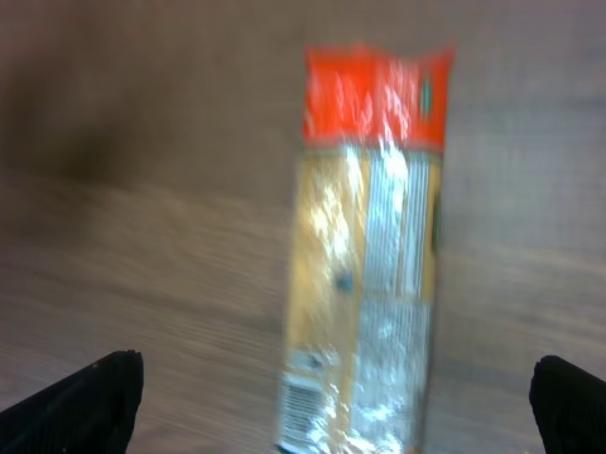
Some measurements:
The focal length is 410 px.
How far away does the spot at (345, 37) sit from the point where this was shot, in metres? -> I'd estimate 0.261 m.
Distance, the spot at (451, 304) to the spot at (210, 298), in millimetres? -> Around 157 mm.
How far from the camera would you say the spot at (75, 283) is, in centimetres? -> That's 31.7 cm.
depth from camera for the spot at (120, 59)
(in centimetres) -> The depth is 31.3 cm.
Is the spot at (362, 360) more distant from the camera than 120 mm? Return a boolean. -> True
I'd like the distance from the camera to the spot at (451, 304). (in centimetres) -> 23.5 cm or so.
